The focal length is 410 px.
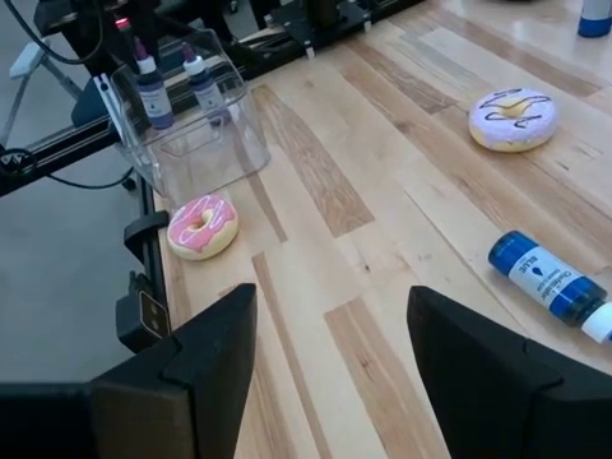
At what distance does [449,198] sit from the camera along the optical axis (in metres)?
0.418

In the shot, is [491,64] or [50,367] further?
[50,367]

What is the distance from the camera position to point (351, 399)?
31.4cm

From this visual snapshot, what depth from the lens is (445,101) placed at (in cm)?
52.2

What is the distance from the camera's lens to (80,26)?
48.5 cm

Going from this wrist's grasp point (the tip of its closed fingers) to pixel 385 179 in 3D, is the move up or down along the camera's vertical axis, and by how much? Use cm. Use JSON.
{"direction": "up", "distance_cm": 7.5}

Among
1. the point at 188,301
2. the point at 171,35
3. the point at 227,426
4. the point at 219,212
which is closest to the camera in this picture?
the point at 227,426

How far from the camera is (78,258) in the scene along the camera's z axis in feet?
6.553

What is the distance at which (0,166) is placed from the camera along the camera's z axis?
0.665 metres

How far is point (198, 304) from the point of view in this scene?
416 mm

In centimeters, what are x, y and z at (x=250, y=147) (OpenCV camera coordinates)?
(-6.8, -10.1, 50.7)

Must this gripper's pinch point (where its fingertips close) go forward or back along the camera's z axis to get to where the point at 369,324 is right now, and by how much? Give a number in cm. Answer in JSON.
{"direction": "forward", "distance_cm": 24.2}

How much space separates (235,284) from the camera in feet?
1.377

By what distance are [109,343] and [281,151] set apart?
1384mm

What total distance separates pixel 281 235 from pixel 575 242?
0.888 ft

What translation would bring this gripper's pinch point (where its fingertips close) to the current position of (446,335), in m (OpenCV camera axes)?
(0.021, 0.002, -0.025)

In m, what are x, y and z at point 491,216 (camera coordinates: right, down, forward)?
(0.173, -0.013, 0.390)

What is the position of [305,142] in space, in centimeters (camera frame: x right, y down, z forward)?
(-0.1, -11.5, 54.7)

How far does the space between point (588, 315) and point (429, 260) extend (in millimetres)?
127

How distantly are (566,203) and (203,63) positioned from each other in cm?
47.5

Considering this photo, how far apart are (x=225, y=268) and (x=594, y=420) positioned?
1.337 ft

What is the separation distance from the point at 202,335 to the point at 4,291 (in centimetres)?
243.3

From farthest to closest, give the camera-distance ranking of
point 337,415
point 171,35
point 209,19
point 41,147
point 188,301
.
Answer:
point 209,19
point 41,147
point 171,35
point 188,301
point 337,415

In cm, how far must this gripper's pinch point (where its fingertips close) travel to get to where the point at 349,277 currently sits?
28.2

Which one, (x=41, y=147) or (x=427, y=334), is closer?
(x=427, y=334)

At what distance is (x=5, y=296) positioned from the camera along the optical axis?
76.99 inches

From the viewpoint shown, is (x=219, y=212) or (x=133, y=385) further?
(x=219, y=212)
